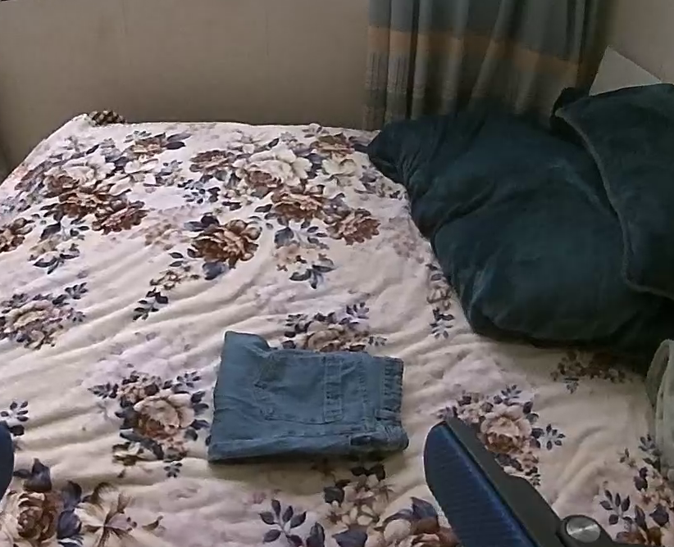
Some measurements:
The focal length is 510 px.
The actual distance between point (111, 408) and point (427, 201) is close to 35.6 inches.
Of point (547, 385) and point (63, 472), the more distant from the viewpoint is point (547, 385).
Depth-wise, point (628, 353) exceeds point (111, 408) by 8.6 inches.
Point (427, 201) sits 50.6 inches from the camera.
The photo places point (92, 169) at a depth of 53.9 inches.
